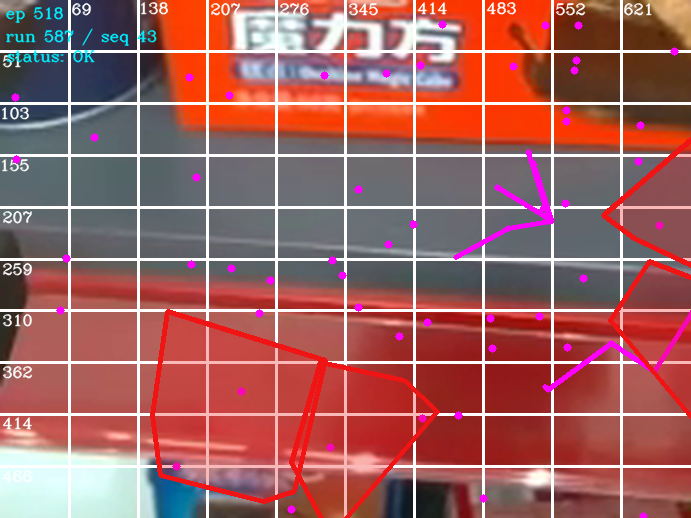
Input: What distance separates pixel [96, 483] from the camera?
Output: 1190 millimeters
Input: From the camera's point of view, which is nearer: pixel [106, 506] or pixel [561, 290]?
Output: pixel [561, 290]
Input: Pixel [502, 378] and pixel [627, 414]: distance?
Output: 27 millimeters
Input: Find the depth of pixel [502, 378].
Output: 225 millimeters
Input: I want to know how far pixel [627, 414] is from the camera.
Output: 225 millimeters
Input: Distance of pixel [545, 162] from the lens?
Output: 246 millimeters
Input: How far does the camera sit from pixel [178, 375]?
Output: 234 millimeters
